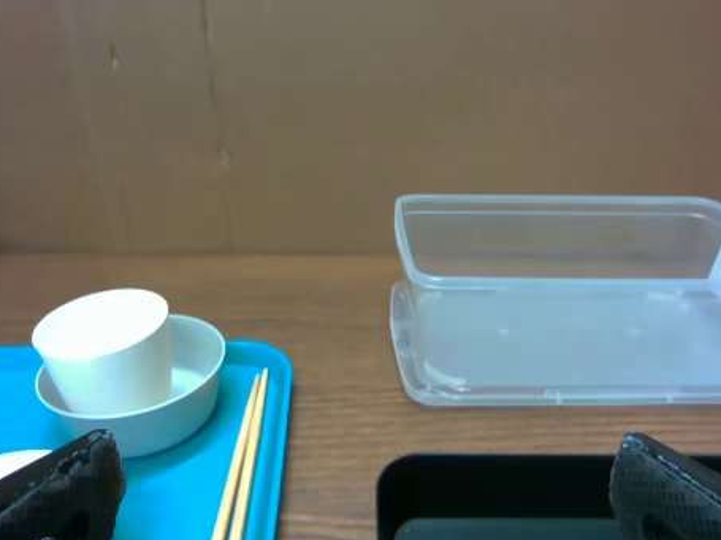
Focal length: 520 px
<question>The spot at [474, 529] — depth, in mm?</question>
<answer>Around 282 millimetres.</answer>
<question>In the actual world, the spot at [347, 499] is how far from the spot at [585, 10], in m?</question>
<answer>Around 0.515 metres.</answer>
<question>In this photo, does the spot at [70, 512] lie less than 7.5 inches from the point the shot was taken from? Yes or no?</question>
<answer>Yes.</answer>
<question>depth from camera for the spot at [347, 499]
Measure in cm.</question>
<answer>Around 30.8 centimetres.</answer>
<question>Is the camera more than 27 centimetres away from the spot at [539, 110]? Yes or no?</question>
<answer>Yes.</answer>
